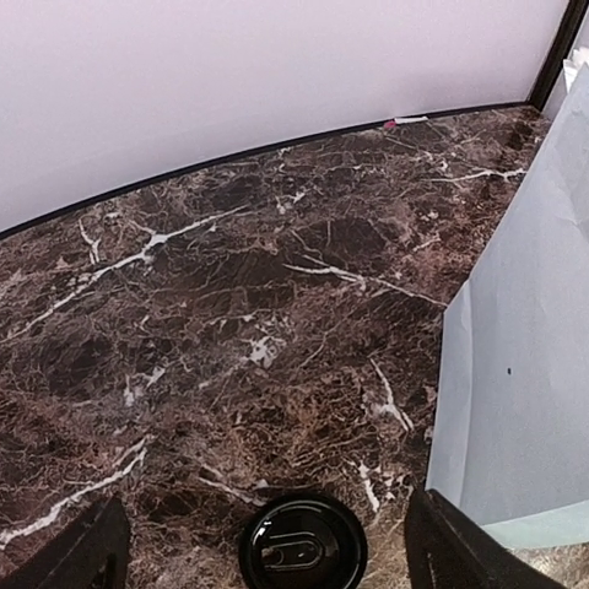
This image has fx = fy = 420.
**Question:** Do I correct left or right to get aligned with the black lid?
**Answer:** Right

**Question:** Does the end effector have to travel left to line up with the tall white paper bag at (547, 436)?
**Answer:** No

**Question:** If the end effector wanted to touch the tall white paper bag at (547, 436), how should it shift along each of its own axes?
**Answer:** 13.2 centimetres to the right; 3.7 centimetres down; 5.5 centimetres forward

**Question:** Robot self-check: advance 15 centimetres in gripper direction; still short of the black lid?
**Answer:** No

